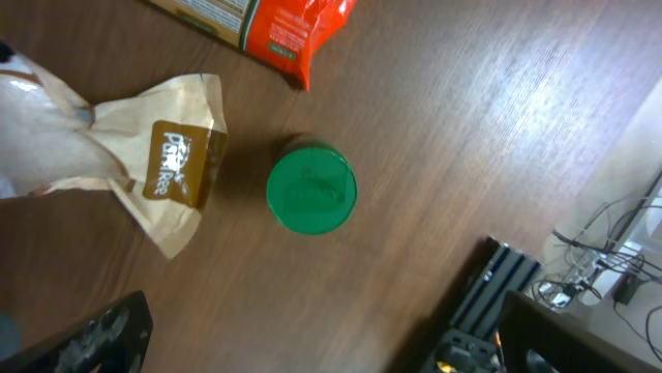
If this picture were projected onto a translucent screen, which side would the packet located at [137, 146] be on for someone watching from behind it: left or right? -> Right
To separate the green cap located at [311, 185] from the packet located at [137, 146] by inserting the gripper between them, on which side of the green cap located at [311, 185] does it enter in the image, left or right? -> Left
